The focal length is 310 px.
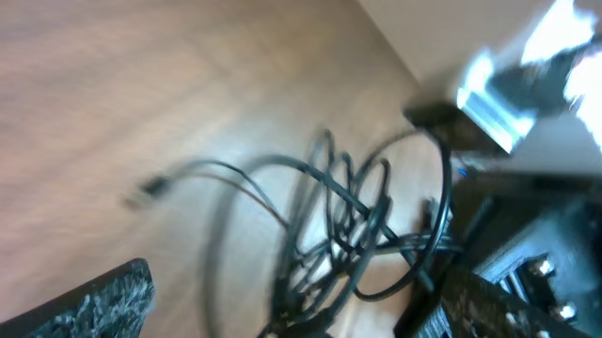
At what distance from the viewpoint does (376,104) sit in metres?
0.611

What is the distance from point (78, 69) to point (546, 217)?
33.5 cm

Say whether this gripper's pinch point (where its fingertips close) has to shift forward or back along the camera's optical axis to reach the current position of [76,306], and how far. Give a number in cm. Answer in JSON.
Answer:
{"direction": "back", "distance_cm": 3.1}

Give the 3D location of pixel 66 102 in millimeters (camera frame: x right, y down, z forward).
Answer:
(-188, -54, 241)

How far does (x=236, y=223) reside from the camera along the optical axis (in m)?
0.301

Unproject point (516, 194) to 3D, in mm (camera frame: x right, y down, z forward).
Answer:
(96, 11, 135)

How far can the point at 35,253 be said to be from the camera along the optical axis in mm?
195

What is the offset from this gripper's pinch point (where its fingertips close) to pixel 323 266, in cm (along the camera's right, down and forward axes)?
(2.6, 7.8, 25.8)

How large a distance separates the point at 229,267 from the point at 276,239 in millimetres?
62

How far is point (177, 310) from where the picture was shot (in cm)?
23.6

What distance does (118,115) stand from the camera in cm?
26.5

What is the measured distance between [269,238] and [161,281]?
4.46 inches

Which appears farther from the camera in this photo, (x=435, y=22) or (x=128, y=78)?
(x=435, y=22)

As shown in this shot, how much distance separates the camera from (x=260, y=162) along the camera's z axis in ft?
1.150

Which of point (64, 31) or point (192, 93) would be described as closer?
point (64, 31)

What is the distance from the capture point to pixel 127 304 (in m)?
0.082

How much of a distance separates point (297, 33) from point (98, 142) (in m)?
0.378

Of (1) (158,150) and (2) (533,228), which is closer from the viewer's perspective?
(2) (533,228)

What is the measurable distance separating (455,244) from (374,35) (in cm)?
73.1

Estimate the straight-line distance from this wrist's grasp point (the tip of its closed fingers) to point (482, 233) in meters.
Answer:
0.089

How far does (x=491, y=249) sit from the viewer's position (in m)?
0.123

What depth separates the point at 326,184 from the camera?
1.359 ft

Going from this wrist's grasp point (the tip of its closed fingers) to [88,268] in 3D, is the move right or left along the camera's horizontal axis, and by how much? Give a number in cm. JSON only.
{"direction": "left", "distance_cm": 14.7}

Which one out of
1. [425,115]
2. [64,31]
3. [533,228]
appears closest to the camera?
[533,228]

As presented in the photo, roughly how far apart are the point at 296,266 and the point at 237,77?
0.237m

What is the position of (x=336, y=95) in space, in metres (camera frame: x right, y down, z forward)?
(0.059, -0.128, 0.520)

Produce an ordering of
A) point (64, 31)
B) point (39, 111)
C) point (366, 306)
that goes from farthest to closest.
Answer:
point (366, 306), point (64, 31), point (39, 111)
